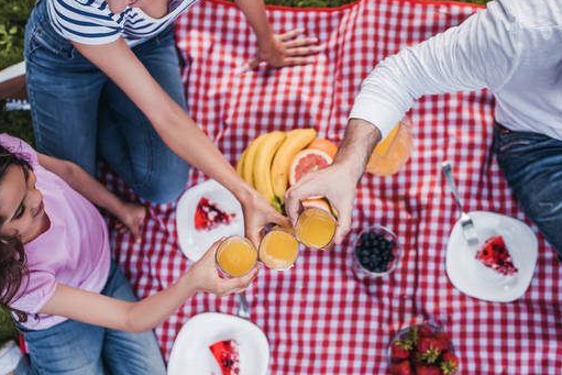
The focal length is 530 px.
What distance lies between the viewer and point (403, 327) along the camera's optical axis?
2.16 m

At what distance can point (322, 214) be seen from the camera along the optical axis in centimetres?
158

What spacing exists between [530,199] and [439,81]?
632 millimetres

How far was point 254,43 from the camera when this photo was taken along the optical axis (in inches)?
98.2

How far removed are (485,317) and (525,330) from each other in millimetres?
164

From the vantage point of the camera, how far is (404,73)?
172cm

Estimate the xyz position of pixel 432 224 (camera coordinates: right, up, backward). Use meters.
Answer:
(0.63, -0.16, -2.18)

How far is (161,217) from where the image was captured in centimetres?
237

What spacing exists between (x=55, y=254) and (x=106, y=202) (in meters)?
0.40

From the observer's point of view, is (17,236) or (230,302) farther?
(230,302)

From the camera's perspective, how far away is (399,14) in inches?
92.5

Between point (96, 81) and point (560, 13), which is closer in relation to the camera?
point (560, 13)

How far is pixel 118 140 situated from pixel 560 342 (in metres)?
2.00

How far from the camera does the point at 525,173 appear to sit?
6.42 ft

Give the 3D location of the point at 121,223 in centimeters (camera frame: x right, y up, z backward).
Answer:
(-69, -16, -238)

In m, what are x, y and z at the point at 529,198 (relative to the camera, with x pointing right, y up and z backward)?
(0.94, -0.04, -1.96)

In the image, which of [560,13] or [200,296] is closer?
[560,13]

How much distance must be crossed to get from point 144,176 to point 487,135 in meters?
1.44

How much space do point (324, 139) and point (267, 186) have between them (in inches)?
16.3

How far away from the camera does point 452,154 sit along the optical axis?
223 centimetres

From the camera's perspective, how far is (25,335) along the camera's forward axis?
210 centimetres
